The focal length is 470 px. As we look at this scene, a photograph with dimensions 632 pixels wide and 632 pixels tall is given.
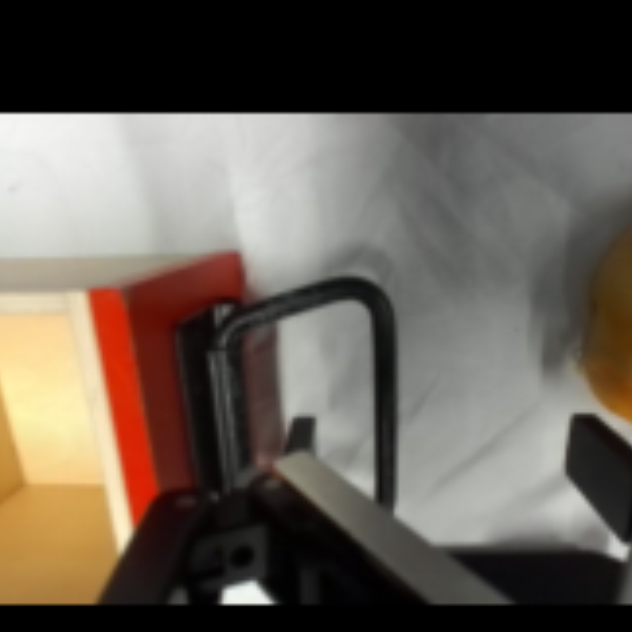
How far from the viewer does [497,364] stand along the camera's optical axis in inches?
7.27

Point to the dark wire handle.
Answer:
[384, 380]

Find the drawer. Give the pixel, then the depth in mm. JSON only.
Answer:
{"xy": [48, 419], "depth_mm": 227}

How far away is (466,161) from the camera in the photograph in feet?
0.569

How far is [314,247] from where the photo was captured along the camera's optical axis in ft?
0.621

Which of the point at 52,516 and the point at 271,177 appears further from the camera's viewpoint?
the point at 52,516

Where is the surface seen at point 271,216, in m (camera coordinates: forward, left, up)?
(0.190, 0.017, 0.038)

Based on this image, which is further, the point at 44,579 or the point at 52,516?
the point at 52,516

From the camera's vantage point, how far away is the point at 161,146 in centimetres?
19.2

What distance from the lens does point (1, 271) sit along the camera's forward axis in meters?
0.170

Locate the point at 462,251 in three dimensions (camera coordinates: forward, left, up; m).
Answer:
(0.179, -0.056, 0.024)

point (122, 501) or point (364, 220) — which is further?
point (364, 220)

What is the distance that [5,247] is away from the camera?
212 mm

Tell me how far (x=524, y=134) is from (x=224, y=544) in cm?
16.2

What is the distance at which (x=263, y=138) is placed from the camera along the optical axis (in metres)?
0.185

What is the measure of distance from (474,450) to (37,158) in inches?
8.41

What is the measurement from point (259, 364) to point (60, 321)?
0.296 ft

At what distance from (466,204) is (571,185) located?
3.7 centimetres

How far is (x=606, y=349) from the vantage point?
0.160 metres
